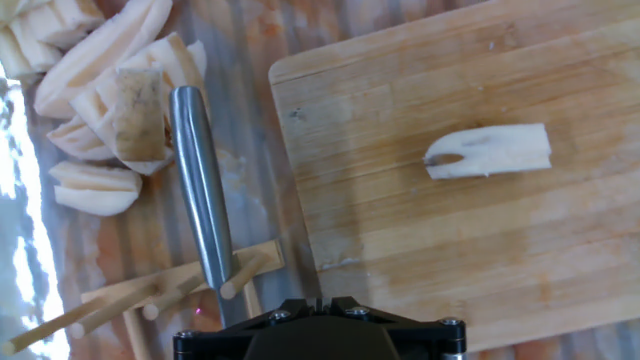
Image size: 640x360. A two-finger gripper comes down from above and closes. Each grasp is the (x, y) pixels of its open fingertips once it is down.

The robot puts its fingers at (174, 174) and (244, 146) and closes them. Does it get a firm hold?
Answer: Yes

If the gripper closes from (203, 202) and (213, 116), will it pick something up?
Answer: No

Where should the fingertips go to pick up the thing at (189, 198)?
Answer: [[164, 185], [269, 207]]

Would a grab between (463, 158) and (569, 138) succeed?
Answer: No

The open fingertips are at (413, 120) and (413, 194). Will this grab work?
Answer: No

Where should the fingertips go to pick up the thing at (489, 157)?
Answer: [[475, 114], [482, 190]]

